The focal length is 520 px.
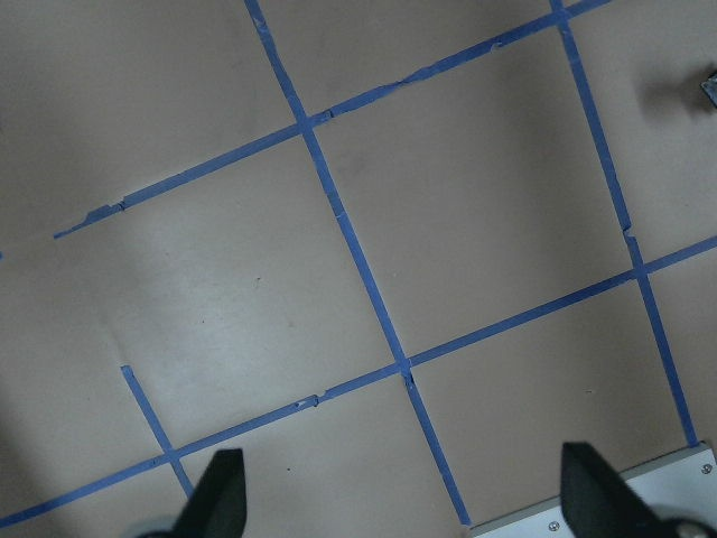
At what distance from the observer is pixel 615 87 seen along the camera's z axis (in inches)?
18.10

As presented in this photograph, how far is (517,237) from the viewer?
19.13 inches

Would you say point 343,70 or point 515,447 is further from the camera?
point 515,447

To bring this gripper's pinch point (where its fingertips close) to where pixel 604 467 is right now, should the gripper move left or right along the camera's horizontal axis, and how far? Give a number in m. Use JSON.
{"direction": "right", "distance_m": 0.048}

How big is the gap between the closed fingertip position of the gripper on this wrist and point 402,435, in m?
0.38

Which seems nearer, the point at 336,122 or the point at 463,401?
the point at 336,122

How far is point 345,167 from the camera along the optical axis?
46.8cm

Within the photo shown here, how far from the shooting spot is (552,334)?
1.664 ft

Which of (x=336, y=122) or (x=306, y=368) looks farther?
(x=306, y=368)

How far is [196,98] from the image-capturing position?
1.483ft

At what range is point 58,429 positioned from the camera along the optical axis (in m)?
0.51

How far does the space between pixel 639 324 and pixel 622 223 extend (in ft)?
0.34

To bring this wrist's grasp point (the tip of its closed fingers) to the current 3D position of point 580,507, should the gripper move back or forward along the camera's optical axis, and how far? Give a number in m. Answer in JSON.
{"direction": "back", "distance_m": 0.028}

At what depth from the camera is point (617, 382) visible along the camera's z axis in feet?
1.71

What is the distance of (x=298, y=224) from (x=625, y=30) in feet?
1.09

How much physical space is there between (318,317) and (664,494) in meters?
0.40

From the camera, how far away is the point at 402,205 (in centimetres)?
47.7

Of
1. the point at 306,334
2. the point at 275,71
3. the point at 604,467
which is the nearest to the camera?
the point at 604,467

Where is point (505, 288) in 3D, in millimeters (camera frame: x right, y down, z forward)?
(139, 17, 496)

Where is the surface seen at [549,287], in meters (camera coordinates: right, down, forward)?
(0.181, 0.016, 0.497)

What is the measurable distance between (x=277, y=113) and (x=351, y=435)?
31.6 cm

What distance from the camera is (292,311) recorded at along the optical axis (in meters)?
0.49

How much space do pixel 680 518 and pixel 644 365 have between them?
16.5cm

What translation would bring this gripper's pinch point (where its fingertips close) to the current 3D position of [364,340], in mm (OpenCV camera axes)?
(-8, 9, 342)

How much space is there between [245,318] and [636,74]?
41.7 centimetres

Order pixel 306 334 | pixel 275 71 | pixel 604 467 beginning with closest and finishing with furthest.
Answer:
pixel 604 467 < pixel 275 71 < pixel 306 334

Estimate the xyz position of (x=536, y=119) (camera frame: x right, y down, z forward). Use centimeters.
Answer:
(15.7, -13.5, 46.4)
